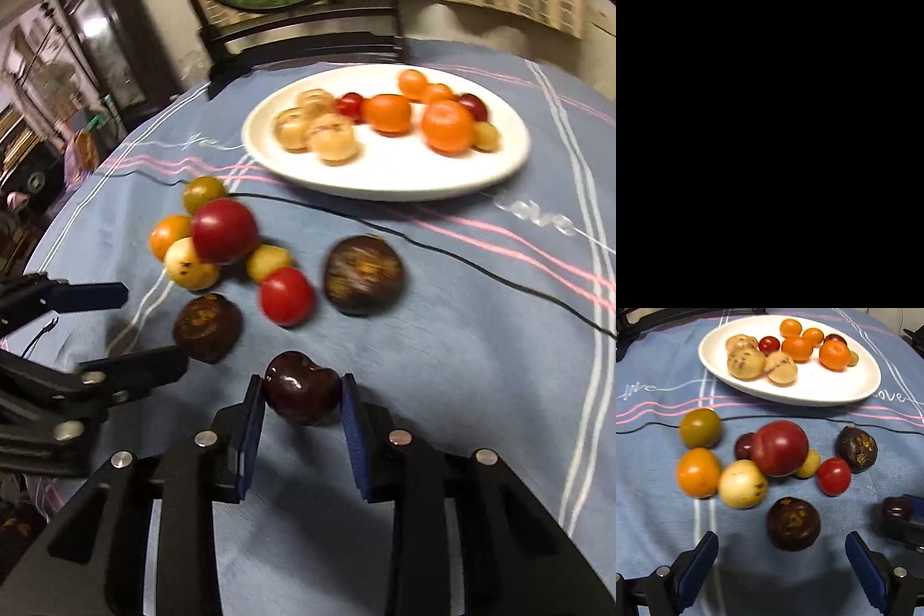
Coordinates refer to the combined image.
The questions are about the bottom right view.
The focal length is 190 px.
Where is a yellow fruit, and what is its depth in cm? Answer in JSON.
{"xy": [743, 484], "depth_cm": 12.6}
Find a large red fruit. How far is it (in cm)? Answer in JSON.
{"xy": [780, 449], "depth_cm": 12.0}
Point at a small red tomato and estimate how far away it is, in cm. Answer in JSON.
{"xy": [834, 476], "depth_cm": 14.7}
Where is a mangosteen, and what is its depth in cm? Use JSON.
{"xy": [857, 449], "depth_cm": 16.0}
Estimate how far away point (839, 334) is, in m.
0.252
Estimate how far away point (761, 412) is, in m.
0.190
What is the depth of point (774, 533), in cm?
13.1
